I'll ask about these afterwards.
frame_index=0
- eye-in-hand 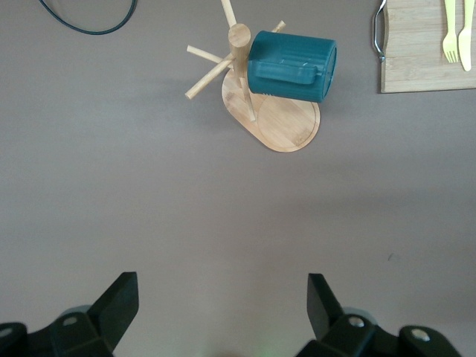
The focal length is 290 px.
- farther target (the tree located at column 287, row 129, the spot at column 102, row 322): the tree located at column 287, row 129
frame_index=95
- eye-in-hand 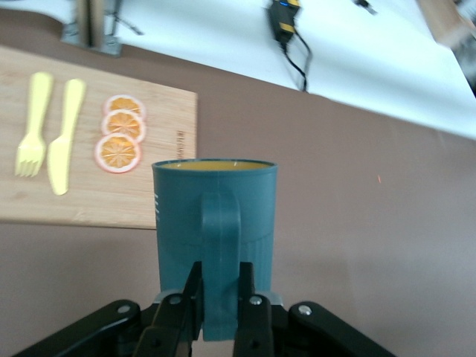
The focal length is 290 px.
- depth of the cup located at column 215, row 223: 13.0 cm
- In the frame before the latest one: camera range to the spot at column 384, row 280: 65.2 cm
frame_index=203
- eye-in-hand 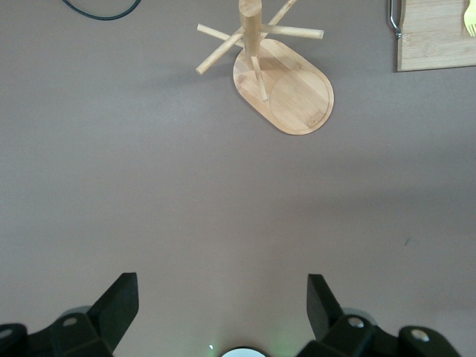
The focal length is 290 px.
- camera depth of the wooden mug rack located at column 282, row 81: 57.5 cm
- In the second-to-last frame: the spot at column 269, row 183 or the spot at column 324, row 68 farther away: the spot at column 324, row 68
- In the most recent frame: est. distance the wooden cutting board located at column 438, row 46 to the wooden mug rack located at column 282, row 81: 30.0 cm
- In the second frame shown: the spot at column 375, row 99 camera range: 75.2 cm
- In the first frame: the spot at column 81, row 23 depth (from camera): 57.6 cm
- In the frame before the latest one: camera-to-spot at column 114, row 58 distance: 47.2 cm
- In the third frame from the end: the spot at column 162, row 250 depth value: 64.9 cm
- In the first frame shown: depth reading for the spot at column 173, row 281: 66.0 cm
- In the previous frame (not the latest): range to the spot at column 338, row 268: 48.9 cm
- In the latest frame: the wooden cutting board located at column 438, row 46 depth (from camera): 54.3 cm
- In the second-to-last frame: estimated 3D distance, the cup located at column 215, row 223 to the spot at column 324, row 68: 69.4 cm
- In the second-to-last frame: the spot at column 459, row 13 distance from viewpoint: 105.3 cm
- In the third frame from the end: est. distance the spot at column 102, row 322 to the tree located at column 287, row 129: 52.8 cm
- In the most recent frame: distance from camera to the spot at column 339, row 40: 56.3 cm
